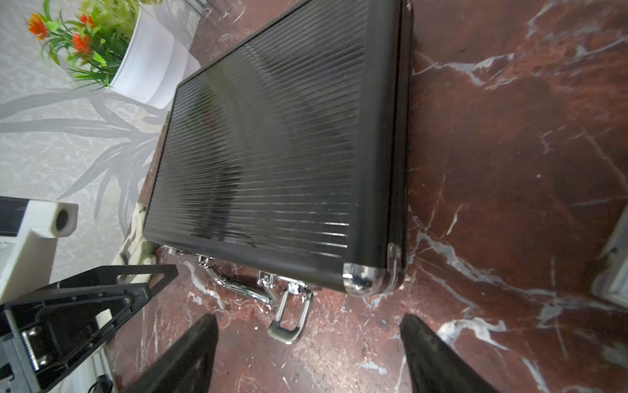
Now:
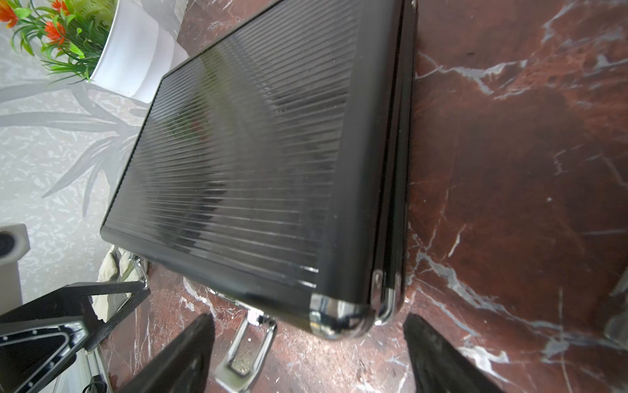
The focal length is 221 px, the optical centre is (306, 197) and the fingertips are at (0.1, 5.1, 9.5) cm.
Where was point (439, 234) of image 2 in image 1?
[438, 215]
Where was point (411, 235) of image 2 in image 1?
[411, 217]
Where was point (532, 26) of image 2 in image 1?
[518, 24]
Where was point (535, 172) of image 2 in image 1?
[524, 152]
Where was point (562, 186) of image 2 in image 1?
[550, 163]
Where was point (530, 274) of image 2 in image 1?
[523, 246]
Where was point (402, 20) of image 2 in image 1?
[401, 19]
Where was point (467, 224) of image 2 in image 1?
[464, 204]
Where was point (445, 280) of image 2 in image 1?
[444, 257]
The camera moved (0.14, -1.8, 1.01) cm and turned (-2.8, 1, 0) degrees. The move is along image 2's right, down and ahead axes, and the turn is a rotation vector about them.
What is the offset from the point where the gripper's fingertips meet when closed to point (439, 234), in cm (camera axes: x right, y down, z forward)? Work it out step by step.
Same point in image 1: (438, 215)
Lens distortion: small
Without the rotation = (438, 215) rotated by (2.8, -1, 0) degrees = (432, 204)
Disparity in y = 204 − 234 = -30 px
Pixels from centre = 204 − 197 = 7 px
Depth = (focal length × move down − pixels from centre × move ahead) / disparity = (221 × (-1.8) − 7 × 1.01) / (-30) = (-397.8 − 7.07) / (-30) = -404.87 / (-30) = 13.5 cm
Right of the camera ≈ 8.1 cm
Down from the camera ≈ 2.1 cm
From the fingertips = (right, down, depth) − fingertips = (8.1, 2.1, 13.5) − (0.1, 5.1, 9.5) = (8.0, -3.0, 4.0) cm
Would closing now pinch that exact spot? no
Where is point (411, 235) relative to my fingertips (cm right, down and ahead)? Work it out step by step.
Same point in image 1: (411, 217)
Lens distortion: small
Without the rotation = (411, 217) rotated by (2.8, -1, 0) degrees = (406, 206)
Disparity in y = 206 − 235 = -29 px
Pixels from centre = 206 − 197 = 9 px
Depth = (focal length × move down − pixels from centre × move ahead) / disparity = (221 × (-1.8) − 9 × 1.01) / (-29) = (-397.8 − 9.09) / (-29) = -406.89 / (-29) = 14.0 cm
Right of the camera ≈ 6.7 cm
Down from the camera ≈ 2.2 cm
From the fingertips = (right, down, depth) − fingertips = (6.7, 2.2, 14.0) − (0.1, 5.1, 9.5) = (6.6, -2.9, 4.5) cm
Would closing now pinch that exact spot? no
